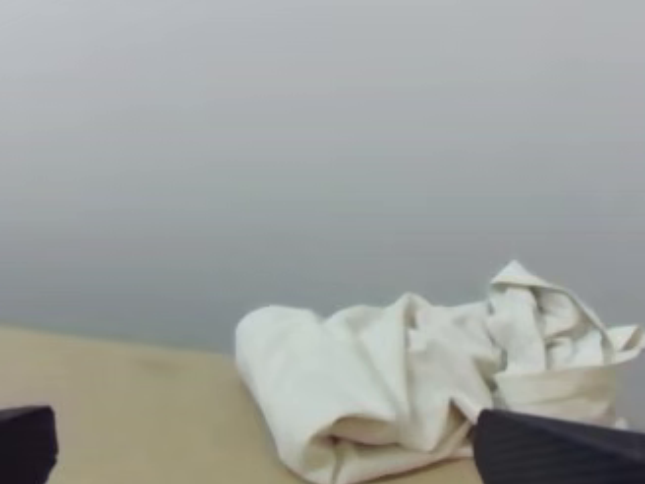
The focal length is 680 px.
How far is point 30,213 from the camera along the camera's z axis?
63.8 centimetres

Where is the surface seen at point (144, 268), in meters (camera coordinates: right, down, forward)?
(-0.177, 0.026, 0.659)

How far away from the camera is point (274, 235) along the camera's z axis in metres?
0.666

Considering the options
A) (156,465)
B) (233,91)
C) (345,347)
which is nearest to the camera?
(156,465)

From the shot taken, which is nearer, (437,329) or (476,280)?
(437,329)

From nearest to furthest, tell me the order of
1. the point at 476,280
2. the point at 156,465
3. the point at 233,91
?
the point at 156,465, the point at 233,91, the point at 476,280

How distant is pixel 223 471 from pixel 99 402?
0.369ft

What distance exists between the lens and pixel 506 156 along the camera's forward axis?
0.675 meters

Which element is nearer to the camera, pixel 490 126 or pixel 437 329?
pixel 437 329

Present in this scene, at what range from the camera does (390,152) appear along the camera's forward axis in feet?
2.171

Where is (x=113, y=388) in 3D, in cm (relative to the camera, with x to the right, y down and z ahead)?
(-14.6, 10.3, 45.0)

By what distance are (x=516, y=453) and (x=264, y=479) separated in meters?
0.298

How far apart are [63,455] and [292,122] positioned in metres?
0.397

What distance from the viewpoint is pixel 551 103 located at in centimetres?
66.9

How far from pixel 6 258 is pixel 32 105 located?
6.33 inches

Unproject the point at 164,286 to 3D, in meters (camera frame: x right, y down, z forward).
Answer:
(-0.158, 0.044, 0.664)

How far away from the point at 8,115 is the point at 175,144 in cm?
17.6

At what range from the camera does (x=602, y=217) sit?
69.8 centimetres

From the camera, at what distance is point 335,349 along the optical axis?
431 mm

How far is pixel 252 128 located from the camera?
64.5 cm

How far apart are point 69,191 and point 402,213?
333 mm

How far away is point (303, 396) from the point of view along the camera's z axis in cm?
39.0

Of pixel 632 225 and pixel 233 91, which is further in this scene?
pixel 632 225
